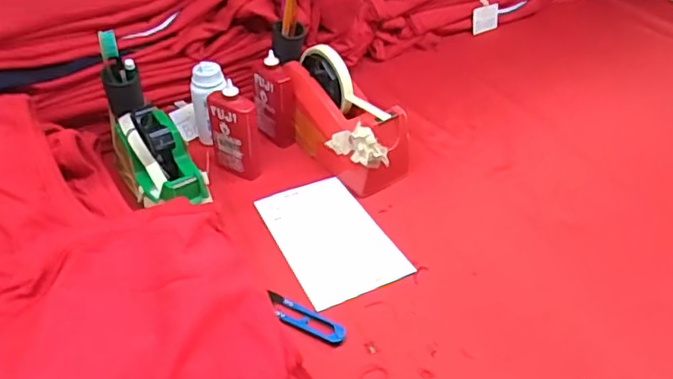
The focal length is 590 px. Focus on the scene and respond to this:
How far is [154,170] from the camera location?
0.62m

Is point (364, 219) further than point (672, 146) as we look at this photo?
No

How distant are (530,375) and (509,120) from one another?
0.39 metres

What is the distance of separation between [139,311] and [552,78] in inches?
26.85

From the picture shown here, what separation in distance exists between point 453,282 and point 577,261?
0.490 feet

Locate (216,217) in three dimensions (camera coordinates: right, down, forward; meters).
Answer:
(-0.110, 0.025, 0.536)

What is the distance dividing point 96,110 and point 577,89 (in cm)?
65.3

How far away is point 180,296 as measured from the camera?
1.468 ft

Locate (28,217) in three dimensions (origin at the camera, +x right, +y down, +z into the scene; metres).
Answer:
(-0.282, 0.025, 0.538)

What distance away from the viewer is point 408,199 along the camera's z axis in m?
0.67

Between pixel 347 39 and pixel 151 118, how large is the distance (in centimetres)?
31.4

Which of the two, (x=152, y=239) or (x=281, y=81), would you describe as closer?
(x=152, y=239)

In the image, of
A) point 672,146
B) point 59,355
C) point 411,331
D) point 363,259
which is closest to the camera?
point 59,355

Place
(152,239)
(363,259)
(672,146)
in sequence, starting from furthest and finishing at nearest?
(672,146) → (363,259) → (152,239)

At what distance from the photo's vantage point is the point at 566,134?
790 millimetres

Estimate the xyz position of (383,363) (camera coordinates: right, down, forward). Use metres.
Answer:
(0.042, 0.153, 0.516)

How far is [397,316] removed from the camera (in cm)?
55.2

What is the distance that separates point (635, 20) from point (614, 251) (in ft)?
1.94

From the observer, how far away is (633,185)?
723 mm

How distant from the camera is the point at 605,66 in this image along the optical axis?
0.93 meters

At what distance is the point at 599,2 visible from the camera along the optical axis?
1083 millimetres

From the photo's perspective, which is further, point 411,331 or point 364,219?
point 364,219

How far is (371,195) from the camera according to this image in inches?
26.40
